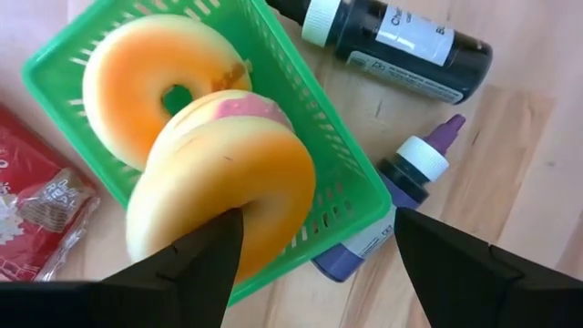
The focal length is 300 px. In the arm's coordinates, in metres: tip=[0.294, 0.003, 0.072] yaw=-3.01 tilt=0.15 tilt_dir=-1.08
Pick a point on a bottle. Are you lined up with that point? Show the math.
Bottle: pixel (420, 55)
Going straight down, the gripper lands at: (317, 169)
Gap right in the image ≈ 0.049 m
Gap up in the image ≈ 0.065 m
Image right, in the arm's axes = (cos(yaw), sin(yaw)) = (cos(-3.01), sin(-3.01)) = (-0.991, -0.131)
Image up, in the arm's axes = (-sin(yaw), cos(yaw)) = (0.131, -0.991)
Move = gap right × image right + gap up × image up = 0.049 × (-0.991, -0.131) + 0.065 × (0.131, -0.991) = (-0.040, -0.071) m
Goal = tip + move = (0.294, 0.003) + (-0.040, -0.071) = (0.254, -0.068) m
Length of the move = √((-0.040)² + (-0.071)²) = 0.081 m
Lined up (within 0.02 m)? 0.081 ≥ 0.02, so no
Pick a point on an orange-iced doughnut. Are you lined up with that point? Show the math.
Orange-iced doughnut: pixel (235, 164)
Going straight down, the gripper lands at: (317, 169)
Gap right in the image ≈ -0.027 m
Gap up in the image ≈ 0.023 m
Image right, in the arm's axes = (cos(yaw), sin(yaw)) = (cos(-3.01), sin(-3.01)) = (-0.991, -0.131)
Image up, in the arm's axes = (-sin(yaw), cos(yaw)) = (0.131, -0.991)
Move = gap right × image right + gap up × image up = -0.027 × (-0.991, -0.131) + 0.023 × (0.131, -0.991) = (0.030, -0.019) m
Goal = tip + move = (0.294, 0.003) + (0.030, -0.019) = (0.324, -0.016) m
Length of the move = √(0.030² + (-0.019)²) = 0.036 m
Lined up (within 0.02 m)? 0.036 ≥ 0.02, so no
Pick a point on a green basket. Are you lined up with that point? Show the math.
Green basket: pixel (352, 199)
Going straight down, the gripper lands at: (317, 169)
Gap right in the image ≈ 0.017 m
Gap up in the image ≈ -0.004 m
Image right, in the arm's axes = (cos(yaw), sin(yaw)) = (cos(-3.01), sin(-3.01)) = (-0.991, -0.131)
Image up, in the arm's axes = (-sin(yaw), cos(yaw)) = (0.131, -0.991)
Move = gap right × image right + gap up × image up = 0.017 × (-0.991, -0.131) + (-0.004) × (0.131, -0.991) = (-0.017, 0.002) m
Goal = tip + move = (0.294, 0.003) + (-0.017, 0.002) = (0.277, 0.005) m
Length of the move = √((-0.017)² + 0.002²) = 0.017 m
Lined up (within 0.02 m)? 0.017 < 0.02, so yes
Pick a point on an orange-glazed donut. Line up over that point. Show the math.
Orange-glazed donut: pixel (165, 51)
Going straight down, the gripper lands at: (317, 169)
Gap right in the image ≈ -0.066 m
Gap up in the image ≈ 0.064 m
Image right, in the arm's axes = (cos(yaw), sin(yaw)) = (cos(-3.01), sin(-3.01)) = (-0.991, -0.131)
Image up, in the arm's axes = (-sin(yaw), cos(yaw)) = (0.131, -0.991)
Move = gap right × image right + gap up × image up = -0.066 × (-0.991, -0.131) + 0.064 × (0.131, -0.991) = (0.074, -0.055) m
Goal = tip + move = (0.294, 0.003) + (0.074, -0.055) = (0.368, -0.052) m
Length of the move = √(0.074² + (-0.055)²) = 0.092 m
Already lined up (within 0.02 m)? 0.092 ≥ 0.02, so no
